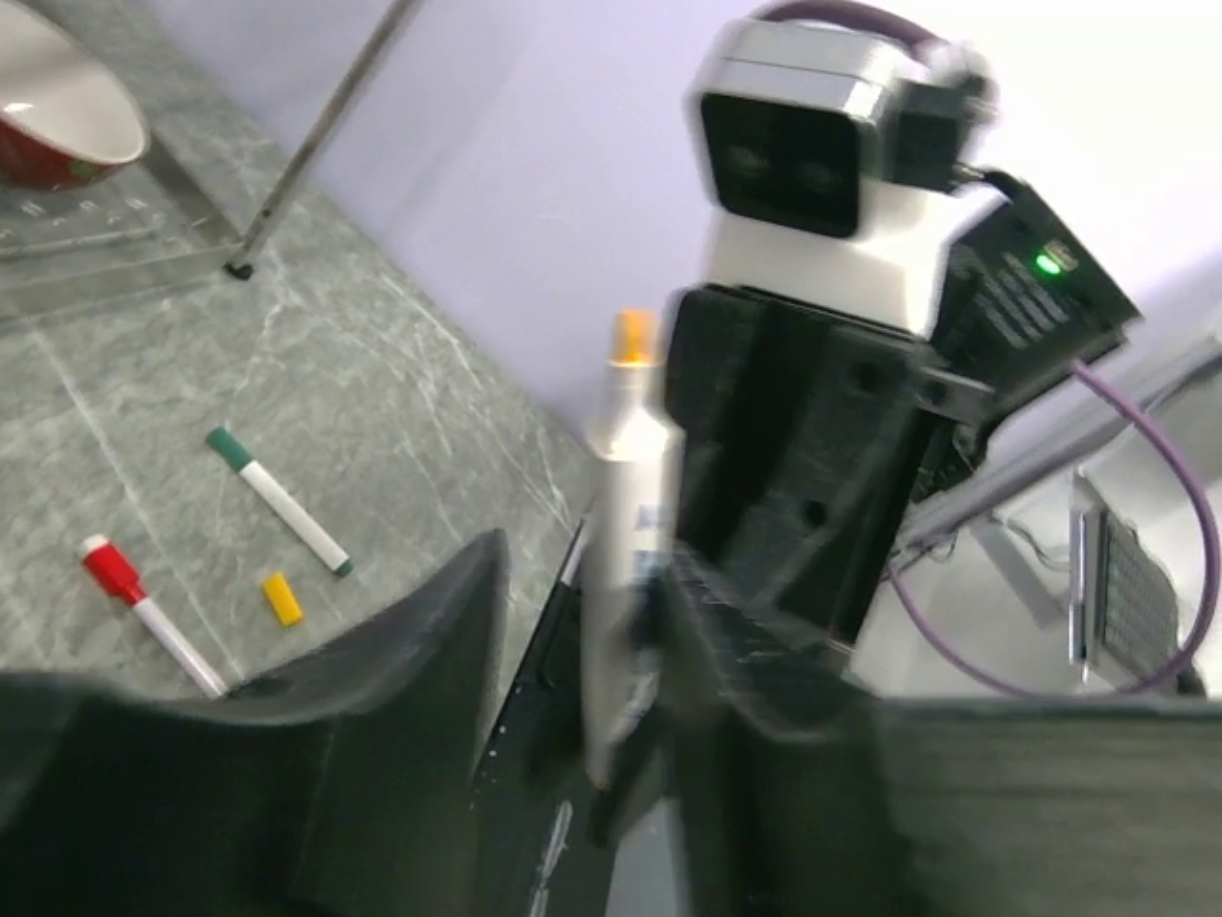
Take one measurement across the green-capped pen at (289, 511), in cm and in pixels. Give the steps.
Actual size ≈ 12.4 cm
Endpoints: (212, 431), (348, 572)
Size in the image = √((348 − 212)² + (572 − 431)²) = 196 px
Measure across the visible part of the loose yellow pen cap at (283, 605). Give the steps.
Actual size ≈ 3.1 cm
Endpoints: (270, 577), (293, 624)
Size in the image = √((293 − 270)² + (624 − 577)²) = 52 px
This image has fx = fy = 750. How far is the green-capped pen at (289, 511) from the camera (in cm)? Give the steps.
Distance = focal length × actual size ÷ size in the image = 750 × 12.4 ÷ 196 = 47.4 cm
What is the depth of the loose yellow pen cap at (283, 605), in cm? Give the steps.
Distance = focal length × actual size ÷ size in the image = 750 × 3.1 ÷ 52 = 44.7 cm
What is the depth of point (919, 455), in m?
0.180
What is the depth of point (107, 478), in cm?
40.5
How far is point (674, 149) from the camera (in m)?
0.740
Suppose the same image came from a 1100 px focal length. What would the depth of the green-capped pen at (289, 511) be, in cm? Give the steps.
Distance = focal length × actual size ÷ size in the image = 1100 × 12.4 ÷ 196 = 69.6 cm
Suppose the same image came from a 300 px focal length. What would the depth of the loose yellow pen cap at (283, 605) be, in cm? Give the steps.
Distance = focal length × actual size ÷ size in the image = 300 × 3.1 ÷ 52 = 17.9 cm
